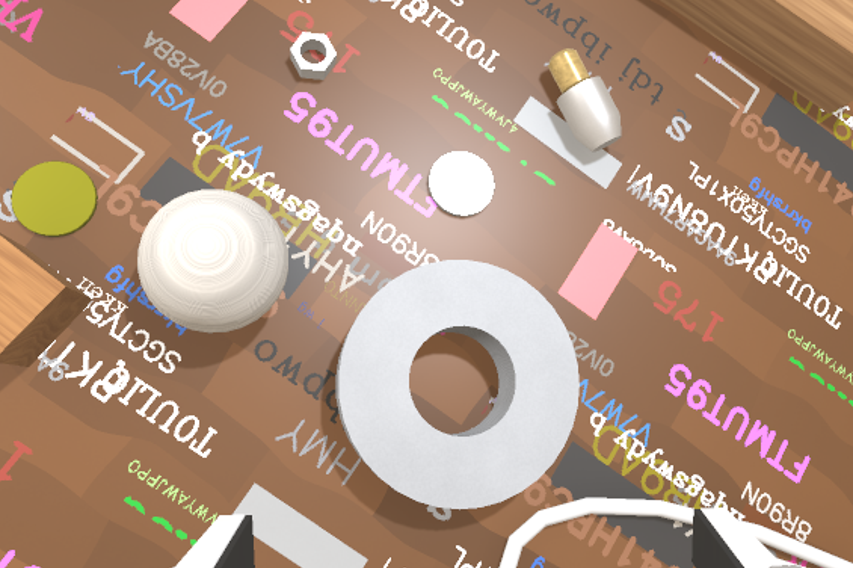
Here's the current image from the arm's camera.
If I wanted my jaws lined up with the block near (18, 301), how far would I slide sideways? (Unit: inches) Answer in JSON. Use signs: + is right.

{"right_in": -4.5}

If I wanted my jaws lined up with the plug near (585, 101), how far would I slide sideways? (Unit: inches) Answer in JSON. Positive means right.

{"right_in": 1.6}

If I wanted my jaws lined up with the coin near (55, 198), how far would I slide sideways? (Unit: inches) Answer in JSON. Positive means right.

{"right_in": -4.8}

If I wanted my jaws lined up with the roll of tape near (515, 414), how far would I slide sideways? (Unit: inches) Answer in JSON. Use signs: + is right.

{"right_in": 0.5}

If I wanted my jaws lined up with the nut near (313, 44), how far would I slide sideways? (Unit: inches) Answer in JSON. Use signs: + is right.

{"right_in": -2.0}

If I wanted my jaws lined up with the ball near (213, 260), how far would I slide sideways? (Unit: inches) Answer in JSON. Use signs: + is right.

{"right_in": -2.6}

